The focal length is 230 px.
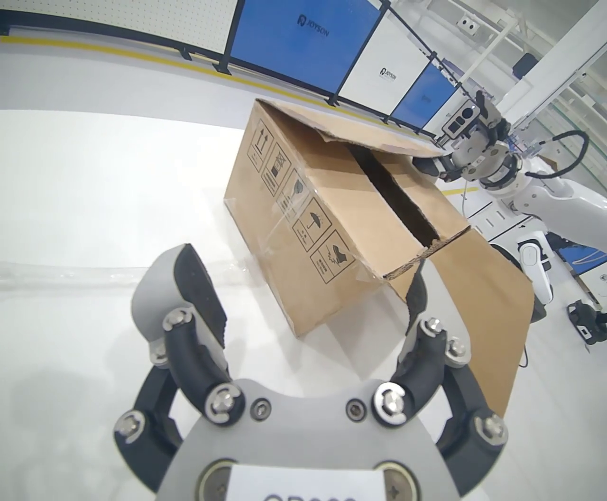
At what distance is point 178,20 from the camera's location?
149.1 centimetres

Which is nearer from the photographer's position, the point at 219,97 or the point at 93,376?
the point at 93,376

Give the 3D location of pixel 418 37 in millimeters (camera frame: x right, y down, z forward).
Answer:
(1328, -2635, 2615)

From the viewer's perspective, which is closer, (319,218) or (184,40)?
(319,218)

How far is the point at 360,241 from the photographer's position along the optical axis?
0.638ft

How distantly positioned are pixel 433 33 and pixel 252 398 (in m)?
6.799

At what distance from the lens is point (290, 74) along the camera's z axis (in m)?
2.301

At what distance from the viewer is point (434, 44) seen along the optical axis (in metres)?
4.507

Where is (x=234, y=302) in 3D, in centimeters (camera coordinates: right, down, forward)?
(-9.3, 6.4, 27.7)

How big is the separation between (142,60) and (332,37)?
175.5 cm

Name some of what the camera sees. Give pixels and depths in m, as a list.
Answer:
- box (284,204): 0.244 m

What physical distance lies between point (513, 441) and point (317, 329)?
71.06 inches

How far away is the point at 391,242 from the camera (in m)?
0.215

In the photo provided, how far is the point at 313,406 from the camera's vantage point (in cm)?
6.1

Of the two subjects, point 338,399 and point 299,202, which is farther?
point 299,202

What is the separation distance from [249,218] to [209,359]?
0.250 m

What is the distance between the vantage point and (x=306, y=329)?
0.268m

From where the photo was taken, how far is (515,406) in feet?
4.536
